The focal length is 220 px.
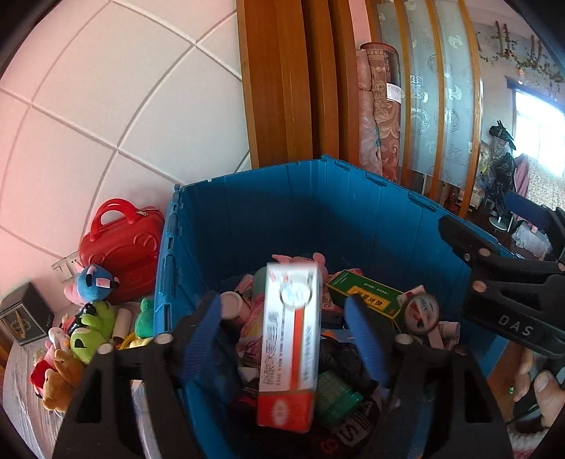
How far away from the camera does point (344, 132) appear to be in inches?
30.31

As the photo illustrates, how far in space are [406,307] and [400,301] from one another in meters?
0.01

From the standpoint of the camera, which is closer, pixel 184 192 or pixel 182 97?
pixel 184 192

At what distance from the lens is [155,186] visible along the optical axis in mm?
598

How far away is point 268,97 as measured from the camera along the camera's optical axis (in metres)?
0.57

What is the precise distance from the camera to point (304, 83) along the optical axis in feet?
1.87

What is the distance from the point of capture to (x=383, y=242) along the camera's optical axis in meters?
0.40

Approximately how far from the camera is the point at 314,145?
0.74m

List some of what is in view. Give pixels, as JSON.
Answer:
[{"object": "green box", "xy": [367, 297]}]

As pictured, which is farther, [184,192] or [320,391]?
[184,192]

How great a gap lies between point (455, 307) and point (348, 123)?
75.1cm

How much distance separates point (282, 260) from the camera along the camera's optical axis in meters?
0.46

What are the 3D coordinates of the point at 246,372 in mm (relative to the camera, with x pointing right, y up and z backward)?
(-43, -169, -233)

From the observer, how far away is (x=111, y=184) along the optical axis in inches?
19.72

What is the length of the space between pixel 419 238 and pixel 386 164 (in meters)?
0.79

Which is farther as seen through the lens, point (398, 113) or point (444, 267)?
point (398, 113)

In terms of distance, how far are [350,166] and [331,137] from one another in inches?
14.08

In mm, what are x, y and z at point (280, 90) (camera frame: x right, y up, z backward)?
(0, 476, -579)
